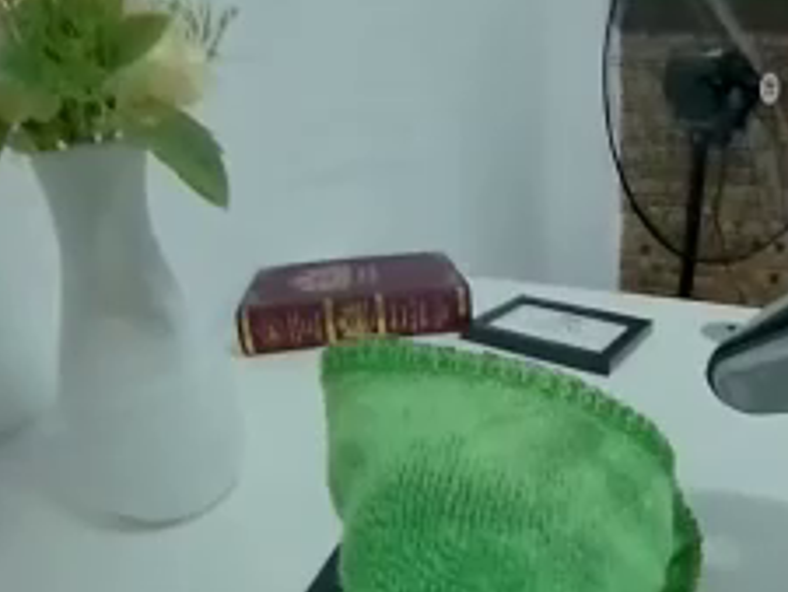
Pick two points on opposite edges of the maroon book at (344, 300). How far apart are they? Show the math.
Physical size ≈ 21.3 cm
Edges: (239, 313), (465, 287)
Size in the image = sqrt((465 - 239)^2 + (313 - 287)^2) = 227 px
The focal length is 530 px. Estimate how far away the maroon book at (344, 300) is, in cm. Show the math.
Distance = focal length * physical size / size in the image = 530 * 21.3 / 227 = 49.7 cm
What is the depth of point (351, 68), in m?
0.682
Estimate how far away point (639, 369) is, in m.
0.433
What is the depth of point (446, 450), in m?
0.078
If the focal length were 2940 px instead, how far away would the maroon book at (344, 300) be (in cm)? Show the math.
Distance = focal length * physical size / size in the image = 2940 * 21.3 / 227 = 275.9 cm
